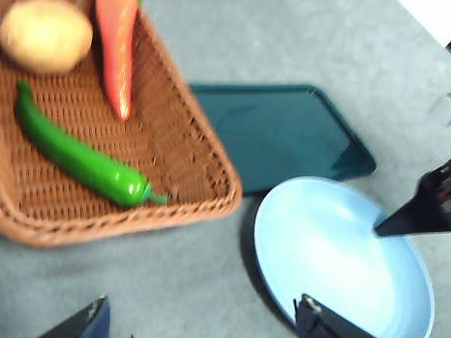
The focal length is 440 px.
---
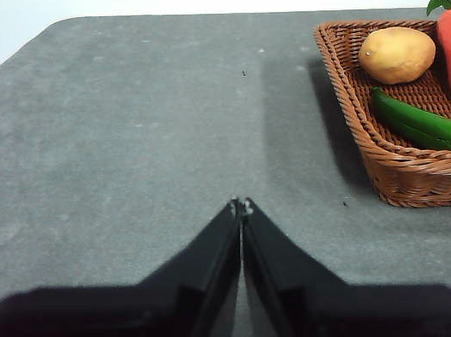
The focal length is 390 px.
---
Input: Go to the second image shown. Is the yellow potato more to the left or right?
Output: right
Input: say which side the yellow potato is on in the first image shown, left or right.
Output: left
